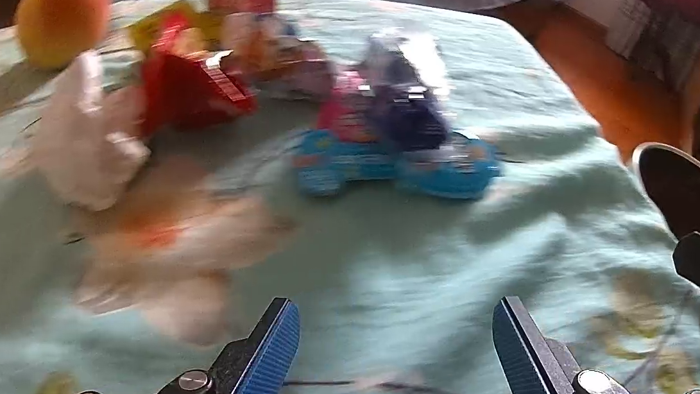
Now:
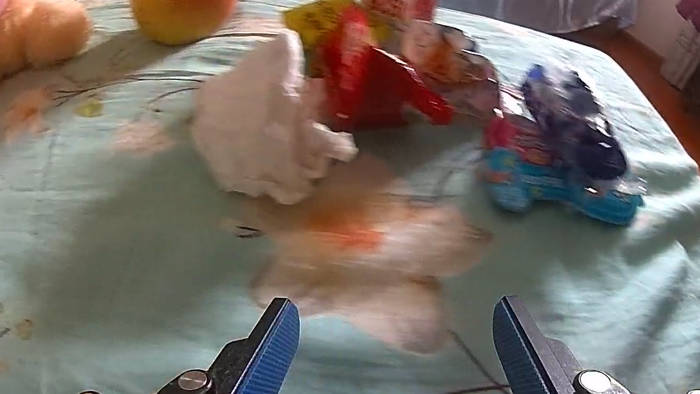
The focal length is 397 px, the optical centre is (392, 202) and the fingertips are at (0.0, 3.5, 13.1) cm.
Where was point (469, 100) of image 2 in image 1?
[294, 85]
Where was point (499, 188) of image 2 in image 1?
[306, 173]
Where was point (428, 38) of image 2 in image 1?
[245, 29]
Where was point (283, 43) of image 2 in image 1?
[81, 65]
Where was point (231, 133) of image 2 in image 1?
[55, 150]
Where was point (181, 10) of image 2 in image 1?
[54, 38]
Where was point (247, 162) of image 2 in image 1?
[66, 175]
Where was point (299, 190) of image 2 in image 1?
[108, 197]
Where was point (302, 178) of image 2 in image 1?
[109, 185]
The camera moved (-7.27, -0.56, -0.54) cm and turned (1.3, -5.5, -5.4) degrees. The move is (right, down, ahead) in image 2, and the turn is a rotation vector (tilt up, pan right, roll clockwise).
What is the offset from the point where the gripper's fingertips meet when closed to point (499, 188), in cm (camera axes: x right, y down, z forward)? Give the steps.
In image 1: (306, 173)
Lens distortion: small
Without the rotation = (306, 173) rotated by (-1.3, 5.5, 5.4) degrees = (348, 176)
Parallax in x = 348 - 499 = -151 px
Pixels from centre = 348 - 392 = -44 px
Depth = (focal length · move right - pixels from centre · move ahead) / parallax = (397 · (-7.27) - (-44) · (-0.54)) / (-151) = (-2886.19 - 23.76) / (-151) = -2909.95 / (-151) = 19.3 cm
Right of the camera ≈ 5.4 cm
Down from the camera ≈ -0.7 cm
Offset = (right, down, depth) - fingertips = (5.4, -0.7, 19.3) - (0.0, 3.5, 13.1) = (5.4, -4.2, 6.2) cm
Between the fingers? no
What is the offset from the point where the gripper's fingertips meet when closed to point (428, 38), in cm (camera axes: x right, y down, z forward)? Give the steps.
In image 1: (245, 29)
Lens distortion: too large to triangulate
Depth by eye ≈ 20.3 cm
Right of the camera ≈ 2.0 cm
Down from the camera ≈ -9.0 cm
Offset = (right, down, depth) - fingertips = (2.0, -9.0, 20.3) - (0.0, 3.5, 13.1) = (2.0, -12.5, 7.2) cm
Between the fingers? no
